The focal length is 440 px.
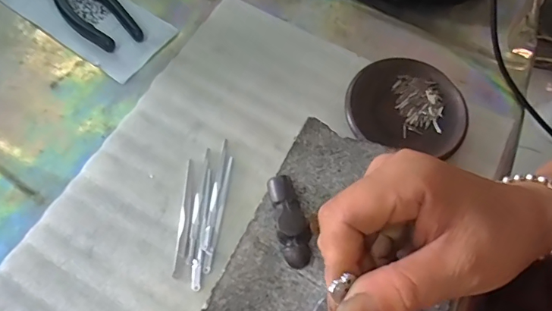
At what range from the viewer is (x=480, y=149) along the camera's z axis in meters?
0.42

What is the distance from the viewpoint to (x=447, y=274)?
0.18m

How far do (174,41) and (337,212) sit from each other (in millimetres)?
323

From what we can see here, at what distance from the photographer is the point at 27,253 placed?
0.35 m

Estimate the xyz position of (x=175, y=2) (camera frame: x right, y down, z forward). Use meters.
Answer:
(-0.109, -0.166, 0.474)

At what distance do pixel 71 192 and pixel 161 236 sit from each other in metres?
0.09

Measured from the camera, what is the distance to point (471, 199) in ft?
0.64

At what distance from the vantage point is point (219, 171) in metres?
0.39

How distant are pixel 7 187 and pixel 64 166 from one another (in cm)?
4.8

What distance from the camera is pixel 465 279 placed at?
184 millimetres

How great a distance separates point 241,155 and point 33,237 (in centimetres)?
18.2

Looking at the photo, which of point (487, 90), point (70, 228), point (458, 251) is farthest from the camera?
point (487, 90)

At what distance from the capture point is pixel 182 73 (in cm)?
43.1

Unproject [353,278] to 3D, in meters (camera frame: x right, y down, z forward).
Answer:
(0.033, 0.052, 0.190)

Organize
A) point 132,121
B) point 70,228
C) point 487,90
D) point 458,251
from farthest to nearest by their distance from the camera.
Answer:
point 487,90
point 132,121
point 70,228
point 458,251

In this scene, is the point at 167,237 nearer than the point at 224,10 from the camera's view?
Yes

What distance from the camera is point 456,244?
0.19 metres

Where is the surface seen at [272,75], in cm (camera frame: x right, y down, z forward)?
(-0.3, -8.1, 44.1)

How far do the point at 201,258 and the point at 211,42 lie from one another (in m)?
0.22

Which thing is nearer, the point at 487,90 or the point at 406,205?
the point at 406,205

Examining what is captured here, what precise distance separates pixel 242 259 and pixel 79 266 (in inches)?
5.49

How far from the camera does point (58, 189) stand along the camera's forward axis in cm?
38.1

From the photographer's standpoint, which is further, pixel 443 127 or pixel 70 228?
pixel 443 127
